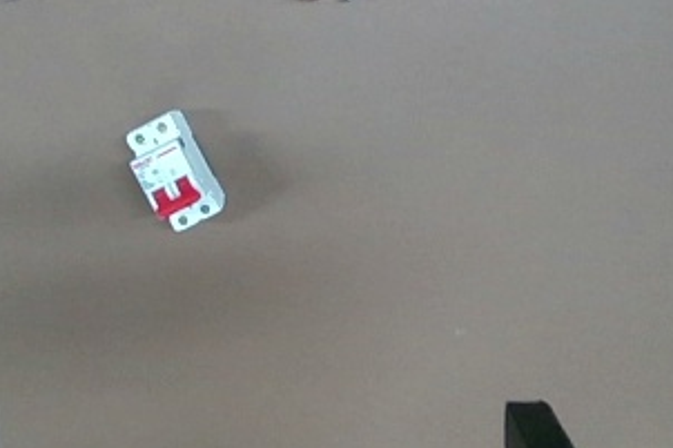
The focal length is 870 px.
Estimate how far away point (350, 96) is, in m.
0.633
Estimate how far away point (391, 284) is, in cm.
64.7
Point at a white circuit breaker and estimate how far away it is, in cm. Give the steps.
Pixel: (172, 170)
Endpoints: (148, 124), (198, 221)
Apparent span = sqrt((198 - 148)^2 + (221 - 124)^2) = 109 px
True span: about 7.5 cm
Depth = focal length * true span / apparent span = 870 * 7.5 / 109 = 59.9 cm
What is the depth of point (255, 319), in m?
0.652
